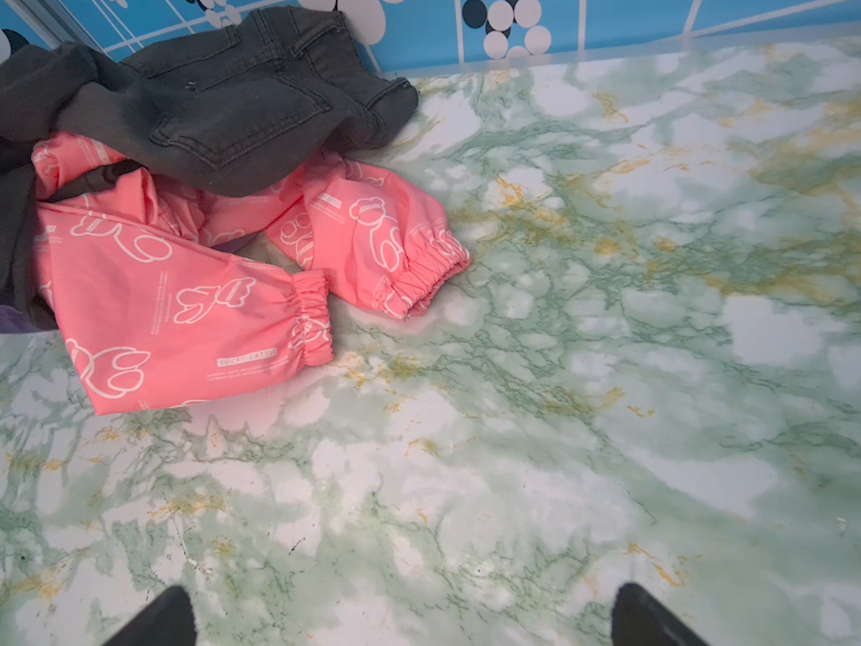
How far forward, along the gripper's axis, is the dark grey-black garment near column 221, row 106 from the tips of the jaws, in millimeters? 344 mm
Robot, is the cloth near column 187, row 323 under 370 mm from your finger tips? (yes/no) yes
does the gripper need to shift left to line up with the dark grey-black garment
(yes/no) yes
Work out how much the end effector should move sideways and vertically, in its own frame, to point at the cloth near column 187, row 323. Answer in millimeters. left by 146 mm / down by 30 mm
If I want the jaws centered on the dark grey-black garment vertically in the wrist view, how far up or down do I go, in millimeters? up by 103 mm
